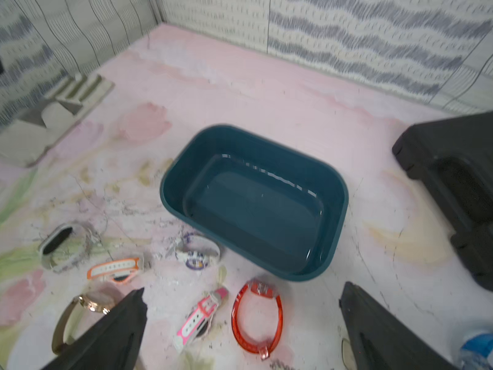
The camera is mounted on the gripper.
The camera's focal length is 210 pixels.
Operator: What gripper opening do I need for the translucent red watch seen at [262, 348] (cm)? Just the number.
Robot: 6.5
Operator: How far into the scene is the beige watch seen at [94, 301], counting from the camera (cm)? Just the number.
Robot: 28.1
